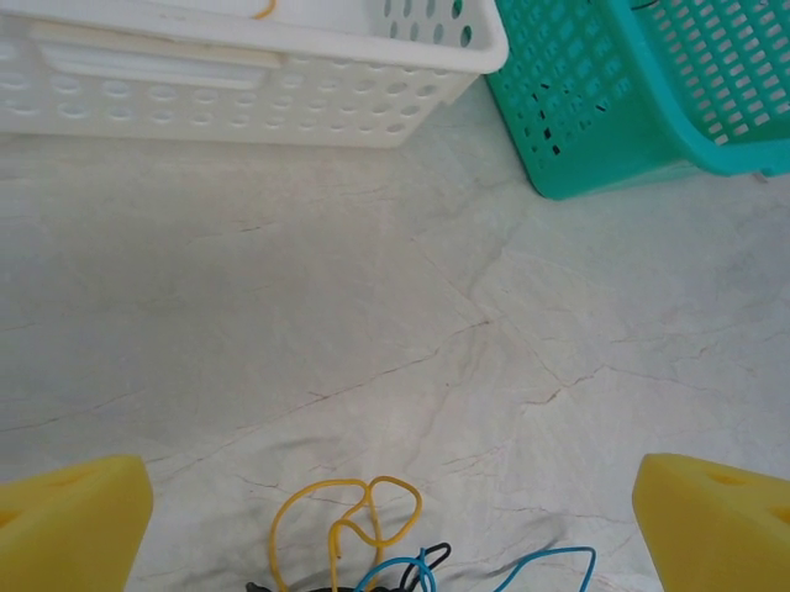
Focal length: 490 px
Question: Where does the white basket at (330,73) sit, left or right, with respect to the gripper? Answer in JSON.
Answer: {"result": "left"}

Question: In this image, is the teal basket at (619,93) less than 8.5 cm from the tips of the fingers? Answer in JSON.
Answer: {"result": false}

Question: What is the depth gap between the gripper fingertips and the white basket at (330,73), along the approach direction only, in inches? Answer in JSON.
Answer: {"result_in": 4.9}

